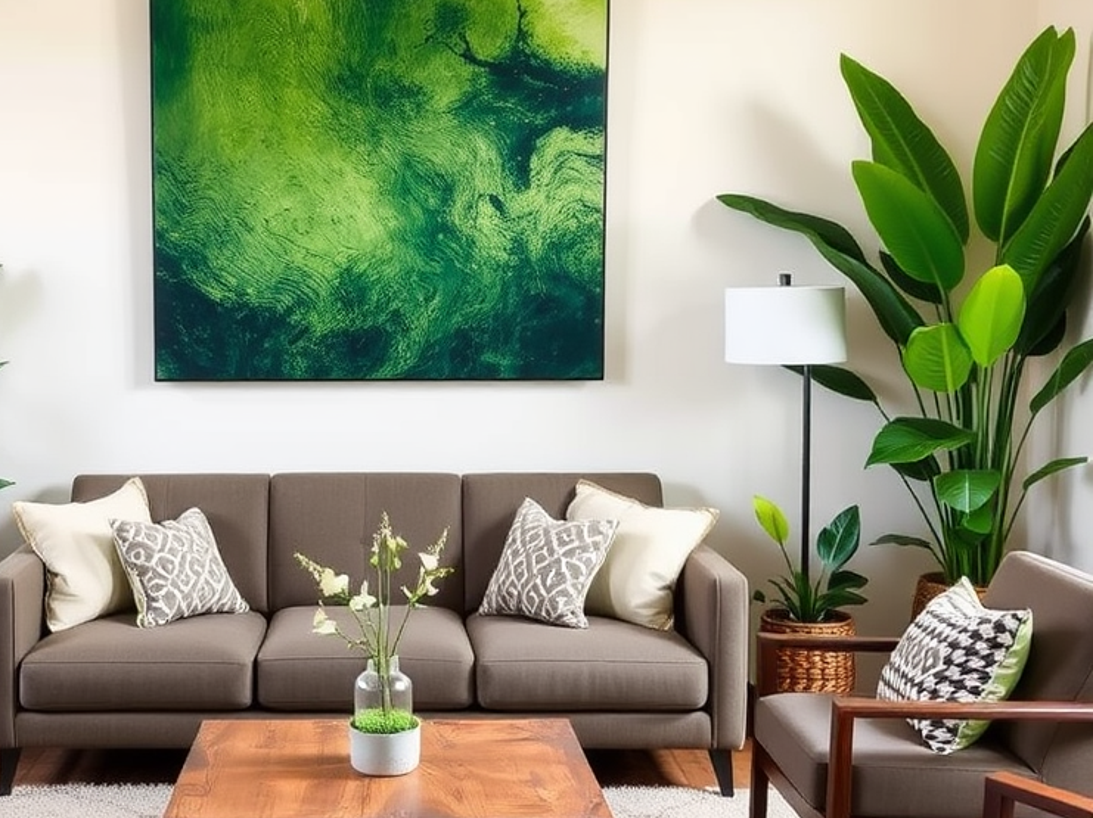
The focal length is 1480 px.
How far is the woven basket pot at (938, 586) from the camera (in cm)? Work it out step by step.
Edge pixels: (911, 607), (987, 587)
True size ≈ 24.4 cm
Size in the image = √((987 - 911)² + (607 - 587)²) = 79 px
Depth = focal length × true size / size in the image = 1480 × 24.4 / 79 = 457.1 cm
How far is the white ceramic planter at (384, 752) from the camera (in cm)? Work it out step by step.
Edge pixels: (349, 752), (420, 752)
True size ≈ 14.9 cm
Size in the image = 420 - 349 = 71 px
Depth = focal length × true size / size in the image = 1480 × 14.9 / 71 = 310.6 cm
